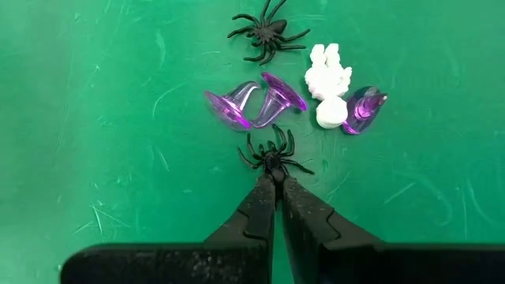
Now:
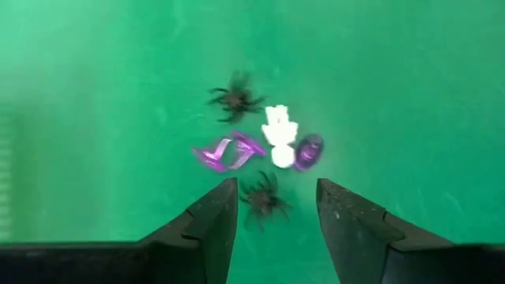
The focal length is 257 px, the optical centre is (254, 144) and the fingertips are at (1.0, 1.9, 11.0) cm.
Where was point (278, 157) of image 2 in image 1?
[325, 112]
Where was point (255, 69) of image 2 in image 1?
out of view
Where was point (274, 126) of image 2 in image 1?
[321, 73]
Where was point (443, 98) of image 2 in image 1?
out of view
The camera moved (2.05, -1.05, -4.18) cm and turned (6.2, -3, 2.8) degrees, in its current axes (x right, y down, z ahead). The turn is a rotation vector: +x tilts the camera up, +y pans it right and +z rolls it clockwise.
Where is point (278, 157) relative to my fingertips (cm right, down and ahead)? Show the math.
Match in image 1: (325, 112)
Lens distortion: small
With the camera's turn undone = (325, 112) rotated by (-6.2, 3, -2.8) degrees = (338, 136)
Parallax in x = 338 - 278 = 60 px
Pixels from centre = 338 - 254 = 84 px
Depth = (focal length * move right - pixels from centre * move ahead) / parallax = (257 * 2.05 - 84 * (-4.18)) / 60 = (526.85 - (-351.12)) / 60 = 877.97 / 60 = 14.6 cm
Right of the camera = (x - centre x) * depth / focal length = (278 - 254) * 14.6 / 257 = 1.4 cm
Down from the camera = (y - centre y) * depth / focal length = (157 - 144) * 14.6 / 257 = 0.7 cm
From the fingertips = (right, down, depth) - fingertips = (1.4, 0.7, 14.6) - (1.0, 1.9, 11.0) = (0.4, -1.2, 3.6) cm
Between the fingers? no
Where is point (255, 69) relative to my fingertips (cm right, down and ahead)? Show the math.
Match in image 1: out of view, so can't triangulate
Depth by eye ~ 16.3 cm
Right of the camera = (x - centre x) * depth / focal length = (255 - 254) * 16.3 / 257 = 0.1 cm
Down from the camera = (y - centre y) * depth / focal length = (69 - 144) * 16.3 / 257 = -4.8 cm
From the fingertips = (right, down, depth) - fingertips = (0.1, -4.8, 16.3) - (1.0, 1.9, 11.0) = (-0.9, -6.7, 5.3) cm
Between the fingers? no
